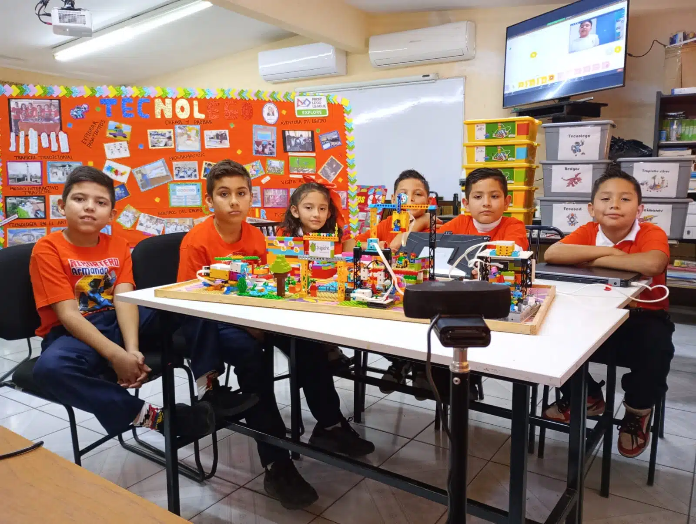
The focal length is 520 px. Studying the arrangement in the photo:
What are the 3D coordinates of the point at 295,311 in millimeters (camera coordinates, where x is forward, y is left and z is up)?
(1402, 143, -135)

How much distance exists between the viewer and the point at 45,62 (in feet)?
24.3

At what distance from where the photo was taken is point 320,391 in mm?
1928

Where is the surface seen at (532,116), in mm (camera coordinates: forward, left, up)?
(4133, -1477, 1160)

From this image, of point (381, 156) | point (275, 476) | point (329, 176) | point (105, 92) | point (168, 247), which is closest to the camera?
point (275, 476)

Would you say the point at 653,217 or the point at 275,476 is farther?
the point at 653,217

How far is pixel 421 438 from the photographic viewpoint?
2.09 m

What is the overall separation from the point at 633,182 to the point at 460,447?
1.67 metres

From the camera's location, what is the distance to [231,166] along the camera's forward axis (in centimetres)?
189

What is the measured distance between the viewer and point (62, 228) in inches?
104

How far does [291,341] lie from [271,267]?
15.4 inches

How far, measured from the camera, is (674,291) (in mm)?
4188

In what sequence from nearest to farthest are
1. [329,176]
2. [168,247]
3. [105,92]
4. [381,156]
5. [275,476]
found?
1. [275,476]
2. [168,247]
3. [105,92]
4. [329,176]
5. [381,156]

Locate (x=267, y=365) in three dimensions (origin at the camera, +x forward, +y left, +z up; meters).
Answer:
(1.81, 0.28, -0.36)

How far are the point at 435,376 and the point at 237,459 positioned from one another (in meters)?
0.83

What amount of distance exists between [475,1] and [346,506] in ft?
14.3

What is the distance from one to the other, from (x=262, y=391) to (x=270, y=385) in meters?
0.10

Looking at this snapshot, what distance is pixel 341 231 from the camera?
2.05m

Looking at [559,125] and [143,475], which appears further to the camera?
[559,125]

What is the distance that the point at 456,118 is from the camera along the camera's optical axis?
5027 mm

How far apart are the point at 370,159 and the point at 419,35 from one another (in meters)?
1.33

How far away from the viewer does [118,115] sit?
267cm

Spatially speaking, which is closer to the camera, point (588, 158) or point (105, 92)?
point (105, 92)
